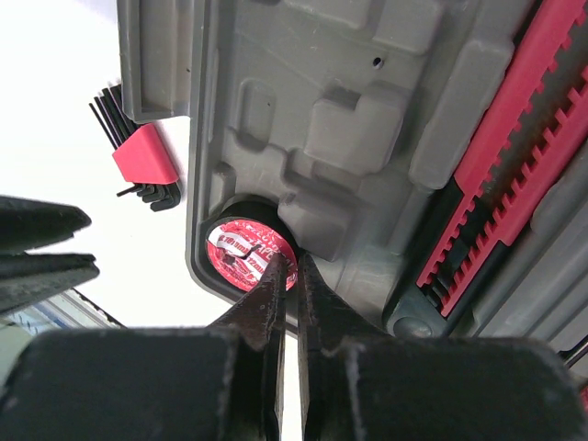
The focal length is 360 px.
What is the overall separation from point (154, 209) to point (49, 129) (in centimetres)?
8.1

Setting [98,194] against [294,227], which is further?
[98,194]

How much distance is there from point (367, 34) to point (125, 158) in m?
0.133

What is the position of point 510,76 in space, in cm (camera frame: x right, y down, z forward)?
(5.3, -3.5, 8.7)

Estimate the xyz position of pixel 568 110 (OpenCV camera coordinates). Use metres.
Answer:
(0.065, -0.026, 0.086)

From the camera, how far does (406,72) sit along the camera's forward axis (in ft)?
0.327

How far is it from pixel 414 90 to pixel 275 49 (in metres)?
0.046

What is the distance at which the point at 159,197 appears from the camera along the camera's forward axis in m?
0.179

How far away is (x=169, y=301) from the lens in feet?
0.758

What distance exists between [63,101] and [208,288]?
0.124m

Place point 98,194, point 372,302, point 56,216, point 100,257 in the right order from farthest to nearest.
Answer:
point 100,257 > point 98,194 > point 372,302 > point 56,216

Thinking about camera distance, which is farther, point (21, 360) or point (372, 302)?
point (372, 302)

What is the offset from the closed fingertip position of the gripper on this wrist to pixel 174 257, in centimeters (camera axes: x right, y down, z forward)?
(-6.9, 0.5, 5.7)

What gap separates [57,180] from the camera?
22.0 cm

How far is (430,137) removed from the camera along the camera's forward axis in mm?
102

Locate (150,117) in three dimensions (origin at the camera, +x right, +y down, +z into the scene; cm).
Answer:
(-4.8, -3.3, 11.6)

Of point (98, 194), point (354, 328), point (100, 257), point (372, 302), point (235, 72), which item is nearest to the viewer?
point (354, 328)

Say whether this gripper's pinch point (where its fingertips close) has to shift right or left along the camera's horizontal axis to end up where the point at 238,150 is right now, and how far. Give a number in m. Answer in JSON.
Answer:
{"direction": "left", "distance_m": 0.021}

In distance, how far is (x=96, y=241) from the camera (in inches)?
9.23

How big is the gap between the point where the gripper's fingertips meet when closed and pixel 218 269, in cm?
3.4

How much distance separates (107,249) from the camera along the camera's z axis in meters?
0.233

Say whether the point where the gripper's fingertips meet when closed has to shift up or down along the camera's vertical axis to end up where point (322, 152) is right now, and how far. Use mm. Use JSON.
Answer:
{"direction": "up", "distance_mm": 39}

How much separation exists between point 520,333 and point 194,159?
12.5 centimetres

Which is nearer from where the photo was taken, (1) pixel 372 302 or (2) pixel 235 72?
(2) pixel 235 72

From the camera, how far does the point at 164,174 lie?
168mm

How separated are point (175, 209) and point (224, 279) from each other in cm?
4.9

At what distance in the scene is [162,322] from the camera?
24.8 centimetres
